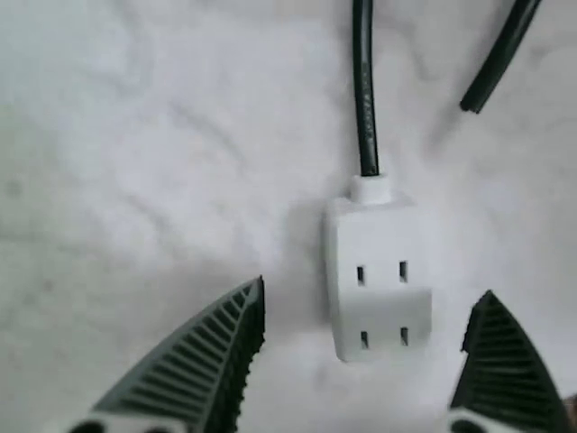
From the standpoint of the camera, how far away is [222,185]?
12.6 centimetres

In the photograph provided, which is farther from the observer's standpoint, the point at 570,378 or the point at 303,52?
the point at 570,378

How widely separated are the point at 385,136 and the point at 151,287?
0.302 ft

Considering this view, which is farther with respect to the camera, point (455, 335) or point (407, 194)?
point (455, 335)

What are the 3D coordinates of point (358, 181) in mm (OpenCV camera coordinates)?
(20, -10, 119)

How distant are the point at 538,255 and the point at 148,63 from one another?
135mm

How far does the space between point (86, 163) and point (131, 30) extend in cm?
4.2

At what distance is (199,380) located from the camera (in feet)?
0.282

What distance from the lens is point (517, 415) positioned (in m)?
0.081

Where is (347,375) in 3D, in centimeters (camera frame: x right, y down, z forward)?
(2.2, 6.0, 15.5)

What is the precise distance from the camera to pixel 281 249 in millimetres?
135

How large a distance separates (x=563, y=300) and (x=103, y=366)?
0.549 ft

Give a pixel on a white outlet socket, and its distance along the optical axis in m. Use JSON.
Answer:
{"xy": [378, 262], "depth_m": 0.118}

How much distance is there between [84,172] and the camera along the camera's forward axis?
125mm

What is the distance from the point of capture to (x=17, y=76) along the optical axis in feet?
0.378

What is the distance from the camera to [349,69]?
0.372 feet

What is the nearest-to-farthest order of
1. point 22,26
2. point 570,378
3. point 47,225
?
point 22,26 < point 47,225 < point 570,378

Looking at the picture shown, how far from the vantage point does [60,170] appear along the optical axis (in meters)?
0.125
